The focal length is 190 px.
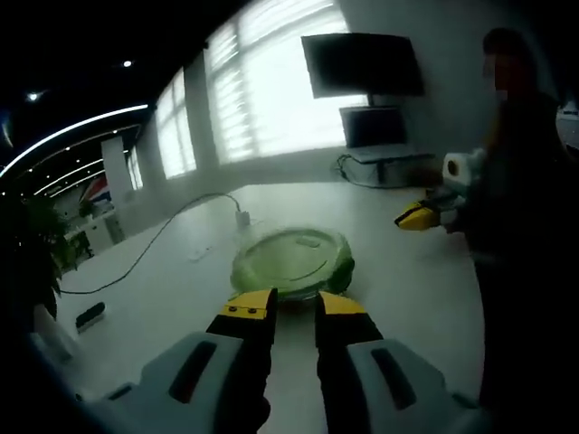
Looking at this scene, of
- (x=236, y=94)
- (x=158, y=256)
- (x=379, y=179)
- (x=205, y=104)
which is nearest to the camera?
(x=158, y=256)

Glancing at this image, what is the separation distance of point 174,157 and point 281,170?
97.23 inches

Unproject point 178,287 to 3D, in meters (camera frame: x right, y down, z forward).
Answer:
(-0.252, 0.164, 0.330)

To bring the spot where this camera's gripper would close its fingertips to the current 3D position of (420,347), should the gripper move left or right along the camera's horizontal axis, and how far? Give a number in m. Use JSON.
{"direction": "right", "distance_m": 0.144}

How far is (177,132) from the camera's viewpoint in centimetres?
256.0

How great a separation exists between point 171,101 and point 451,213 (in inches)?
150.70

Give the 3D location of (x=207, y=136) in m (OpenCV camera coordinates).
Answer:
(-1.139, -0.956, 2.140)

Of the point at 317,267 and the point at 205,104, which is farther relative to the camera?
the point at 205,104

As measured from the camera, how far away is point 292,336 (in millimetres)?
206

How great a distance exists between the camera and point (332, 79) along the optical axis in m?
0.768

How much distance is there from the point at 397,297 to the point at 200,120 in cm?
272.1

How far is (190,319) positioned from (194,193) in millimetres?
2930

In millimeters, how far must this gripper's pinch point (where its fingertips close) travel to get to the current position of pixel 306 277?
98

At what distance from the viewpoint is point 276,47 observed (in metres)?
1.220

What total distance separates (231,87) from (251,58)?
405 mm

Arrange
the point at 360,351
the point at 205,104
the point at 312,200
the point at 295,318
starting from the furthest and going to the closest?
the point at 205,104 → the point at 312,200 → the point at 295,318 → the point at 360,351

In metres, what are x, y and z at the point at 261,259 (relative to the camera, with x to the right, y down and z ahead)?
(-0.051, 0.071, 0.273)

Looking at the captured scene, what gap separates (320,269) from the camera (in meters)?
0.226

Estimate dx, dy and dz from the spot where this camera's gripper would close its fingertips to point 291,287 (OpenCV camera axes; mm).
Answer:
(-3, 35, 78)

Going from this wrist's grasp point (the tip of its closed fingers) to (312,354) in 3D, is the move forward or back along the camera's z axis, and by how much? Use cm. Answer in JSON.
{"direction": "forward", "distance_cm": 5.1}

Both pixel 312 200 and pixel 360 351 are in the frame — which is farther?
pixel 312 200

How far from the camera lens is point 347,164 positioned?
1019 mm

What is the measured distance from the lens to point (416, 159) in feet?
2.242

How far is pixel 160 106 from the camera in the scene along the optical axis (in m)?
2.708

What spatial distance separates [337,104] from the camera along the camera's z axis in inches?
46.29

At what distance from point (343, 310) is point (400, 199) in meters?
0.620

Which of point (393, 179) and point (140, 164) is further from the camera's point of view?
point (140, 164)
